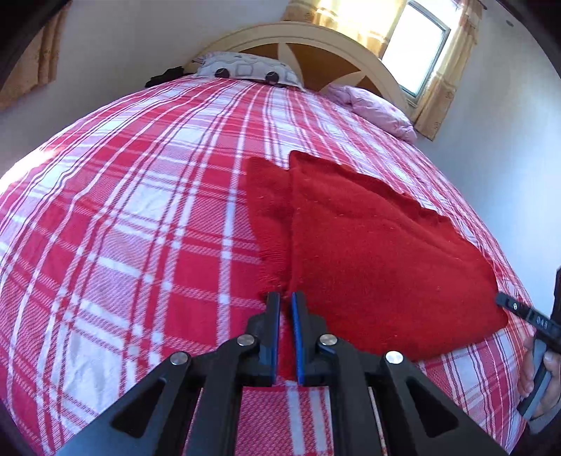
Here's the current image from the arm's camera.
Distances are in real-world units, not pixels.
The distance from the spot at pixel (330, 381) to the spot at pixel (378, 322) is 91 mm.
Seen from the camera, the spot at pixel (269, 244) lies at a depth of 160 mm.
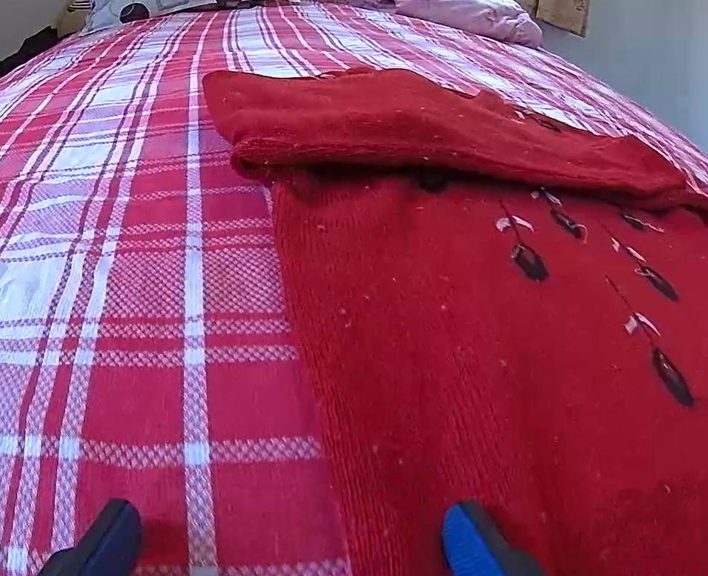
The distance from the spot at pixel (465, 243) to the spot at pixel (248, 393) is 131 mm.
Seen from the camera, the spot at pixel (248, 393) lies at a depth of 142 mm.
